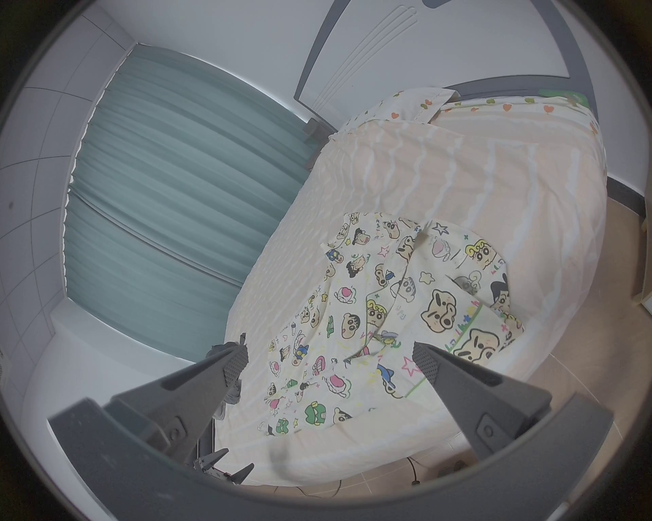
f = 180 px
sensor-to-pixel (219, 147) distance (m): 1.22
Distance (pixel (272, 212), pixel (380, 230)) (m): 1.45
camera distance pixel (272, 212) minus pixel (280, 415) (m): 1.28
less depth (pixel (380, 230) vs pixel (222, 262)): pixel (380, 230)
pixel (280, 415) / pixel (222, 262) distance (m): 1.64
depth of pixel (415, 400) (m): 0.17
pixel (191, 141) camera range (m): 1.09
